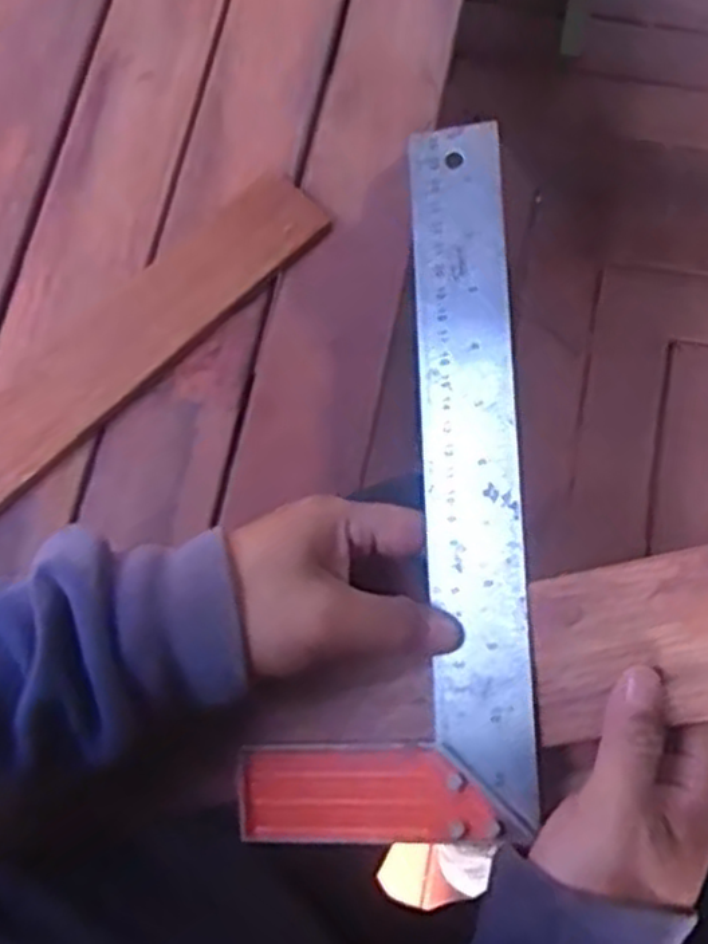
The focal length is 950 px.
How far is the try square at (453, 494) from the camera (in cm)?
40.6
